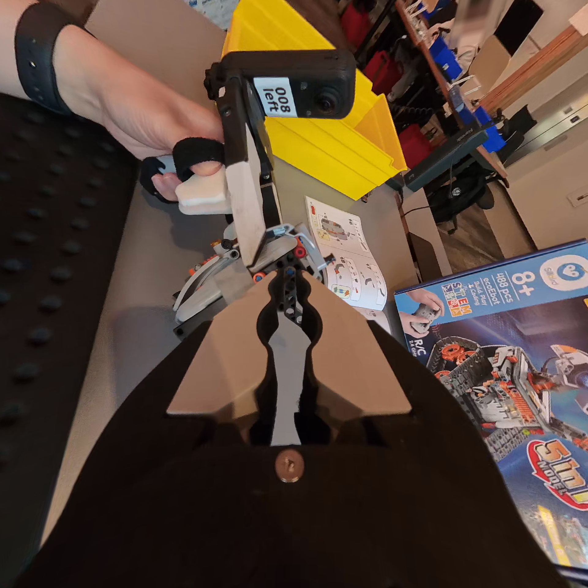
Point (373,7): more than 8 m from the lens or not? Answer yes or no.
no

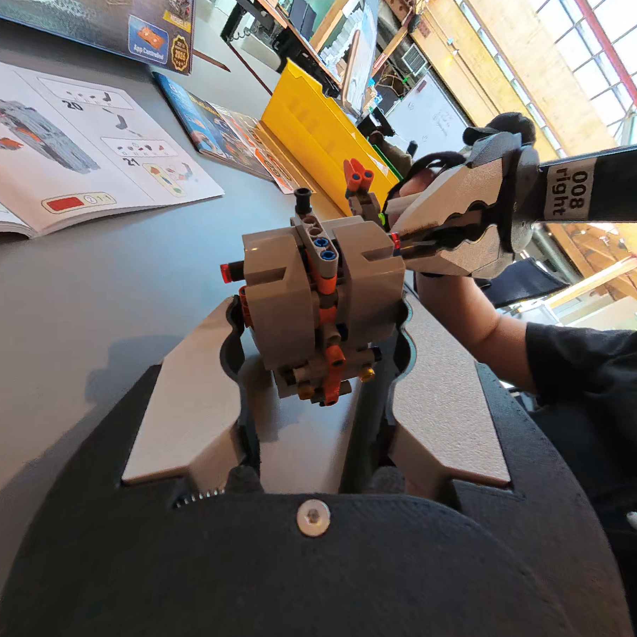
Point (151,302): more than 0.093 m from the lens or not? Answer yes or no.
yes

